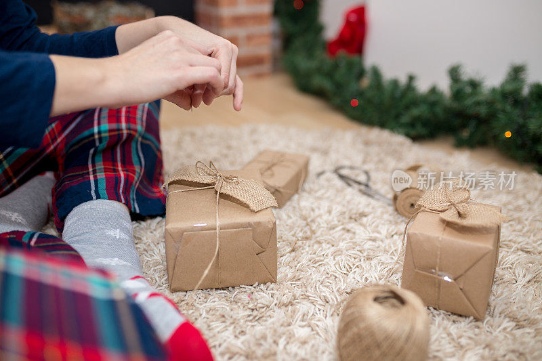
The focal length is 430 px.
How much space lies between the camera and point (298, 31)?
2.37 meters

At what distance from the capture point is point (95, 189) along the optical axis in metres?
0.86

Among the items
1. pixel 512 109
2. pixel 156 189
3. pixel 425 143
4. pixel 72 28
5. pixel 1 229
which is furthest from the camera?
pixel 72 28

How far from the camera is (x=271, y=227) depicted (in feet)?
2.36

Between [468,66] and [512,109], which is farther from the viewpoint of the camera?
[468,66]

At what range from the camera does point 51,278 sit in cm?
46

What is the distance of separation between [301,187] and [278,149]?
0.99ft

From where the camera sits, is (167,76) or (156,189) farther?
(156,189)

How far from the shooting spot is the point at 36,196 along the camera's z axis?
3.06 ft

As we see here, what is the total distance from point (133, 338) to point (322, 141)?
3.79ft

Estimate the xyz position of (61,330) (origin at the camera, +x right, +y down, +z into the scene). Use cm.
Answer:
(-21, 15, 42)

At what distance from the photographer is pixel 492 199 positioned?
1104 millimetres

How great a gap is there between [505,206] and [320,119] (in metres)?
0.89

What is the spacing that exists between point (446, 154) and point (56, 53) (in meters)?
1.17

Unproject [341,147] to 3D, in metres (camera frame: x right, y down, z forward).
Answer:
(0.23, -0.11, 1.42)

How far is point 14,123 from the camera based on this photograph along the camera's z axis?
1.82ft

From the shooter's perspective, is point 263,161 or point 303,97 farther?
point 303,97

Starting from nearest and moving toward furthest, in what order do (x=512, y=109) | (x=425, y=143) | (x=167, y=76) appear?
(x=167, y=76)
(x=512, y=109)
(x=425, y=143)

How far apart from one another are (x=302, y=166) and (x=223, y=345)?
0.57 meters

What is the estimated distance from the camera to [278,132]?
5.16 feet

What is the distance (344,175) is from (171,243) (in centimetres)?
65

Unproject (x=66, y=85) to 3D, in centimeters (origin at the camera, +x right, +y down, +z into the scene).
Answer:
(-27, -12, 56)

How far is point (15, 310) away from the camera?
423mm
